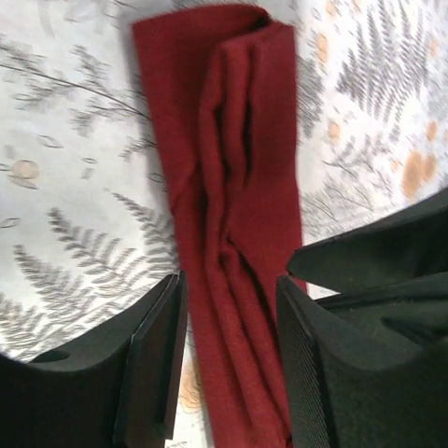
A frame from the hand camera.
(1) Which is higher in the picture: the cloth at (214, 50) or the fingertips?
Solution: the cloth at (214, 50)
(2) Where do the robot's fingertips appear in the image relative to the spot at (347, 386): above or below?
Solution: above
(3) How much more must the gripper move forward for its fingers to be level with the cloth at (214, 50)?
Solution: roughly 0.090 meters
